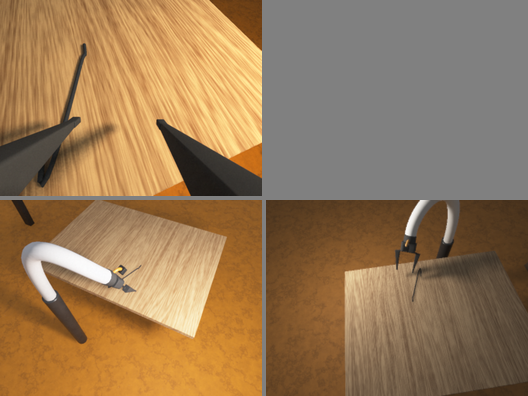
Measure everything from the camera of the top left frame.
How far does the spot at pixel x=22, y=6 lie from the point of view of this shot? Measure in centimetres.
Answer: Approximately 30.8 centimetres.
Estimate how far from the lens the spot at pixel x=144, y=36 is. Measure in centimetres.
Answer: Approximately 29.9 centimetres.
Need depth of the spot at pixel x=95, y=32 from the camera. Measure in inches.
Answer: Approximately 11.4 inches.
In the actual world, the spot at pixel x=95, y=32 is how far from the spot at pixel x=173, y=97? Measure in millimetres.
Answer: Approximately 236 millimetres.
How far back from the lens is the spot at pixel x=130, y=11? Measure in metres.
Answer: Approximately 0.338 metres.
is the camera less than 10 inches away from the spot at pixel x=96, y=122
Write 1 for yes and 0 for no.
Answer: 1
